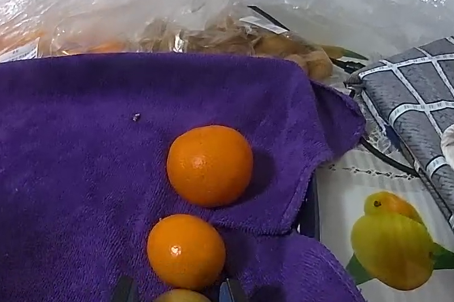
To fix the centring error on the yellow-green fruit @ [393, 247], should the camera be rotated right or left? Answer: Right.
In image coordinates where y increases downward, which object has the bigger y value: the yellow-green fruit @ [393, 247] or the large orange @ [211, 160]? Answer: The yellow-green fruit.
Starting a slow upward pan at the bottom of the picture, which would a viewer see before the other: the yellow-green fruit @ [393, 247] or the large orange @ [211, 160]? Answer: The yellow-green fruit.
Which side of the grey checked cloth @ [412, 91] do I nudge, right or left, so it ends up farther from the middle of the image? Answer: Left.
If the image is turned a quarter turn counterclockwise, does the yellow-green fruit @ [393, 247] end up higher or lower than the large orange @ [211, 160]? Answer: Higher.
